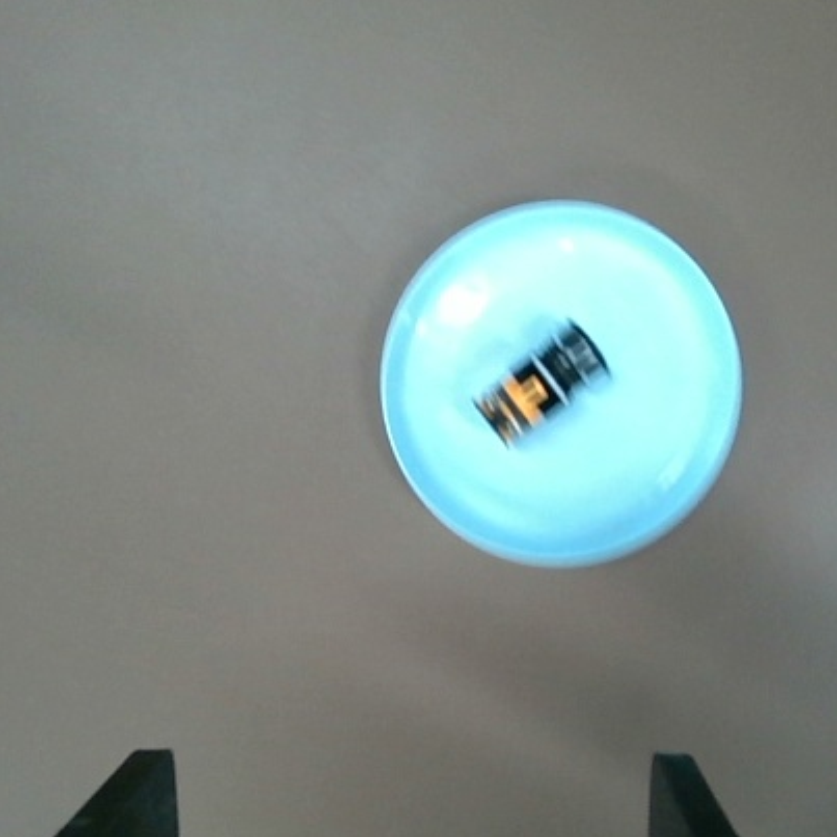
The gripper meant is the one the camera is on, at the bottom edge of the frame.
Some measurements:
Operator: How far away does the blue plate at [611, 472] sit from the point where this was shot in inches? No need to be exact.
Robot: 17 in.
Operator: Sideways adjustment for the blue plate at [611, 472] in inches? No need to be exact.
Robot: Right by 4 in.
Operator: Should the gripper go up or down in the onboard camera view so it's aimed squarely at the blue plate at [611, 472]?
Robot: Up.
